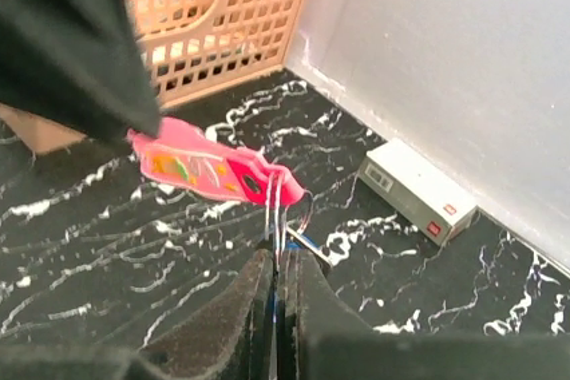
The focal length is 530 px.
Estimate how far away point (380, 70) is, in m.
0.621
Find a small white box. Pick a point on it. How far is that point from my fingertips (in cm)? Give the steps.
Where the fingertips would meet: pixel (278, 258), depth ≈ 14.9 cm
Small white box: pixel (427, 197), depth ≈ 51.0 cm
Ahead = object depth - fingertip depth = 51.0 - 14.9 = 36.1 cm
Right of the fingertips ≈ 12.4 cm
Down from the fingertips ≈ -1.8 cm
Straight-line distance = √(ahead² + right² + down²) = √(36.1² + 12.4² + (-1.8)²) = 38.2 cm
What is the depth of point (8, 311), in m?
0.347
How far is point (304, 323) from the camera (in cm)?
8.8
